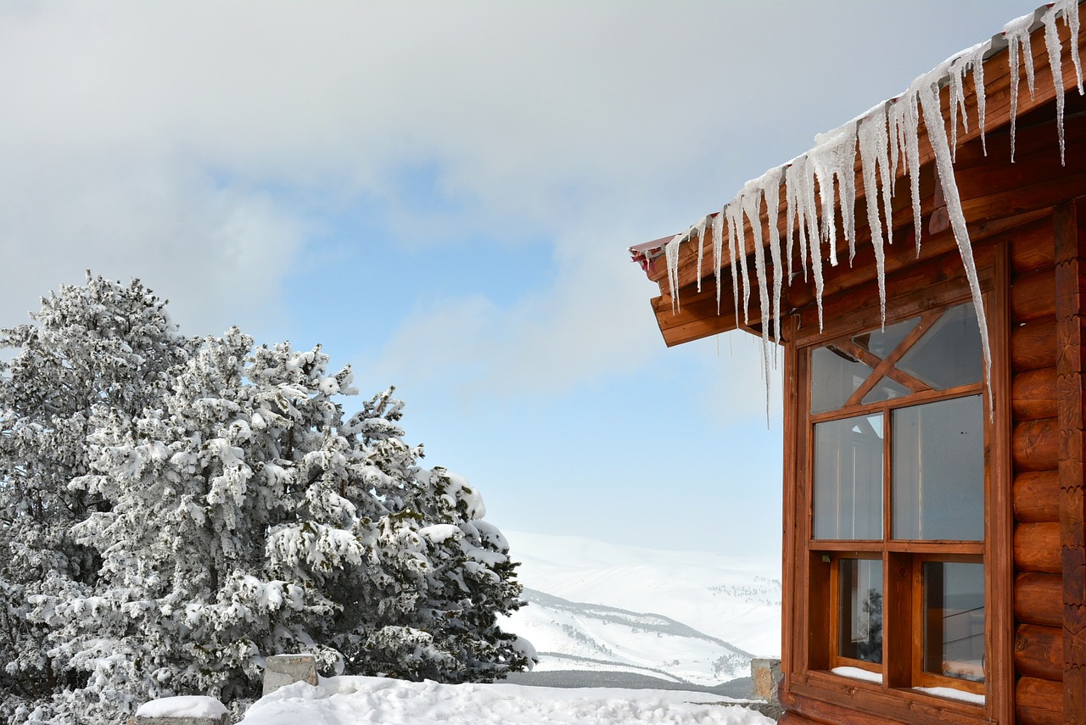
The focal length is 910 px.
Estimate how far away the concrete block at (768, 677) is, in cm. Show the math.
Opposite edges: (769, 657), (769, 702)
Real size ~ 36.1 cm
Apparent size = 702 - 657 = 45 px
Distance from the camera = focal length * real size / apparent size = 910 * 36.1 / 45 = 730.0 cm
